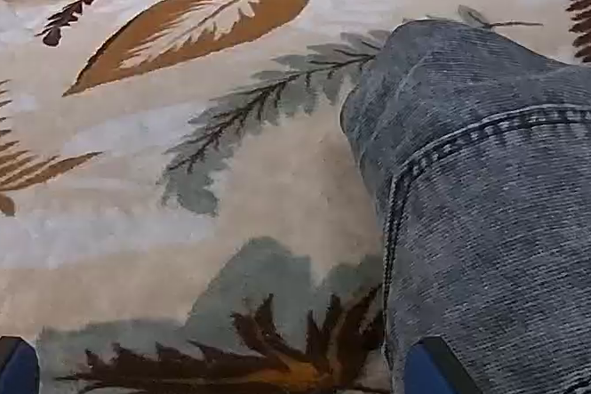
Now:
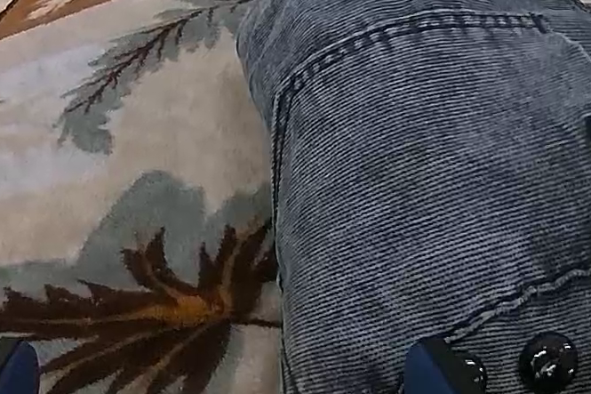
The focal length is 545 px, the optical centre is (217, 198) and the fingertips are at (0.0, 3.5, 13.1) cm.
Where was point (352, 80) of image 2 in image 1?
[469, 171]
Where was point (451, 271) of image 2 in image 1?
[551, 350]
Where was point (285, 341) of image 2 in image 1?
out of view
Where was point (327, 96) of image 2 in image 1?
[445, 185]
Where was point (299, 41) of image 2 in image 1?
[416, 128]
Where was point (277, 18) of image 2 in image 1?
[390, 99]
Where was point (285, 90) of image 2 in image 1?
[403, 174]
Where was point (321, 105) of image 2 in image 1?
[439, 193]
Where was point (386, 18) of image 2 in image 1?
[498, 111]
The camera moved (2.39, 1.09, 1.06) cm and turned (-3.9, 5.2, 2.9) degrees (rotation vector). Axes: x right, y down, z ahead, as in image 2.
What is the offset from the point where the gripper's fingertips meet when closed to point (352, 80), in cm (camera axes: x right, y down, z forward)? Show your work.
Same point in image 1: (469, 171)
Lens distortion: too large to triangulate
Estimated depth ~ 14.6 cm
Right of the camera ~ 3.8 cm
Down from the camera ~ -3.3 cm
From the fingertips = (right, down, depth) - fingertips = (3.8, -3.3, 14.6) - (0.0, 3.5, 13.1) = (3.8, -6.8, 1.5) cm
Between the fingers? no
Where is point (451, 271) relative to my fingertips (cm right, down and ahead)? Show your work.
Same point in image 1: (551, 350)
Lens distortion: too large to triangulate
Estimated depth ~ 11.5 cm
Right of the camera ~ 5.3 cm
Down from the camera ~ 1.7 cm
From the fingertips = (right, down, depth) - fingertips = (5.3, 1.7, 11.5) - (0.0, 3.5, 13.1) = (5.3, -1.8, -1.6) cm
Between the fingers? no
